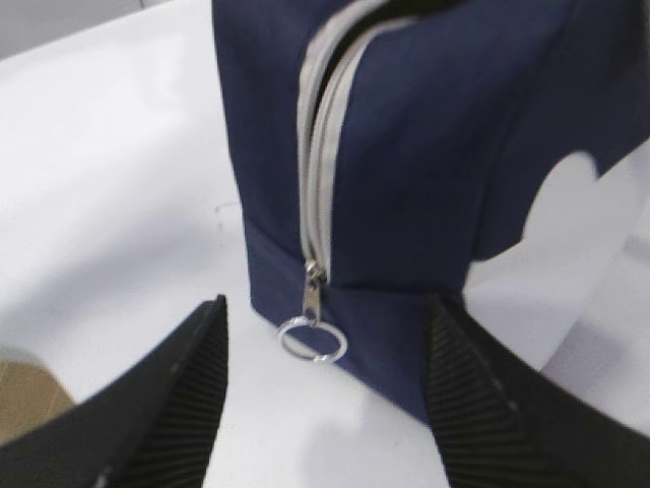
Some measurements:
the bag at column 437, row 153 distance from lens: 5 inches
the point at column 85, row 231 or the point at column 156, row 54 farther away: the point at column 156, row 54
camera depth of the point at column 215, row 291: 13 inches
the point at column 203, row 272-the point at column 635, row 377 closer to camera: the point at column 635, row 377
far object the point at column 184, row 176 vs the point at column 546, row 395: the point at column 184, row 176
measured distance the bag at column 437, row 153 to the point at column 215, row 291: 9 inches
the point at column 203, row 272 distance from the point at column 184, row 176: 4 inches
